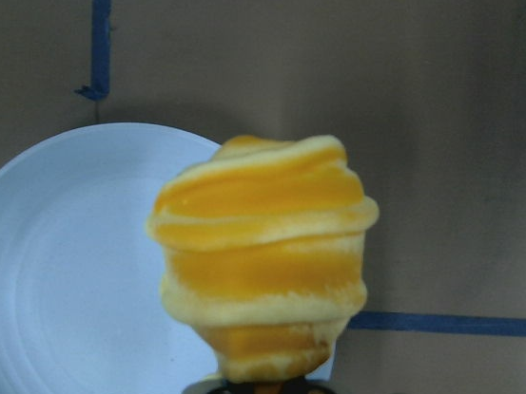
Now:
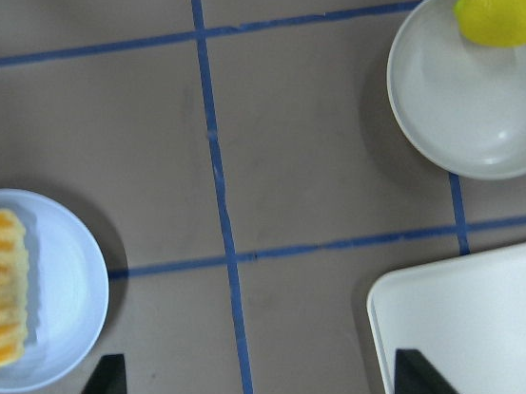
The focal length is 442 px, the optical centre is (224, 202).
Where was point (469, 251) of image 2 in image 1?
out of view
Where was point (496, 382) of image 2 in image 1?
out of view
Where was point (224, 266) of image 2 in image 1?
out of view
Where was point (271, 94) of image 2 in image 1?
out of view
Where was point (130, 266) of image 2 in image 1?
hidden
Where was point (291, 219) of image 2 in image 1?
out of view
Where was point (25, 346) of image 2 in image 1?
out of view
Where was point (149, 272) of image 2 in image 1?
[384, 324]
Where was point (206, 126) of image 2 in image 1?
out of view
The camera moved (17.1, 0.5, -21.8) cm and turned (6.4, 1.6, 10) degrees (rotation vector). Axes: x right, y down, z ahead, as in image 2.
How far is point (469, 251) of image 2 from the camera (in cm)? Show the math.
In image 1: out of view, so can't triangulate
Depth by eye ≈ 44.9 cm
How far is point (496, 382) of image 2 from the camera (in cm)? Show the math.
In image 1: out of view, so can't triangulate
Depth by eye ≈ 44.3 cm
